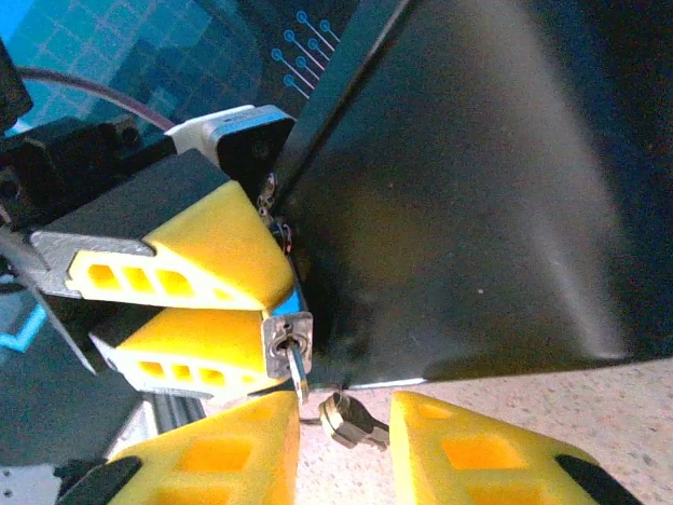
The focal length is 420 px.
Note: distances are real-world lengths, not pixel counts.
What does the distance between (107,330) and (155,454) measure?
10.5cm

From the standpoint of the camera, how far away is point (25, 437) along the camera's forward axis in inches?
25.80

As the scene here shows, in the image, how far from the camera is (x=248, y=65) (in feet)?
2.192

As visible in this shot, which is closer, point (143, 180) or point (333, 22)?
point (143, 180)

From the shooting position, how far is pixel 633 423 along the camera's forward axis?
0.748ft

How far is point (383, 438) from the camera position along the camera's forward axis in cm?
13.0

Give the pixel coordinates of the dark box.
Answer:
(477, 208)

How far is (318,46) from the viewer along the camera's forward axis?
0.714 metres

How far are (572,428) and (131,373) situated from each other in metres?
0.243

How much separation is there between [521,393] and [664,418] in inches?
3.07

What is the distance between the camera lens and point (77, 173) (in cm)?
14.4

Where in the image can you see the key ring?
[349,422]

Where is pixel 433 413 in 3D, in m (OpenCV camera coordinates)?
(0.018, 0.030, 0.079)

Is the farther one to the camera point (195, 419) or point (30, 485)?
point (195, 419)

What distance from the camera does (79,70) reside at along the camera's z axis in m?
0.566

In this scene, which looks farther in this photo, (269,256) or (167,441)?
(269,256)

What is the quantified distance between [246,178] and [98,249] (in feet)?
0.313

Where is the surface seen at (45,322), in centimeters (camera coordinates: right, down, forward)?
(-43.4, 10.4, 62.5)

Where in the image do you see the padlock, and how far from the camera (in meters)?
(285,343), 0.126 meters

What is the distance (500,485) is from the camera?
0.187 ft
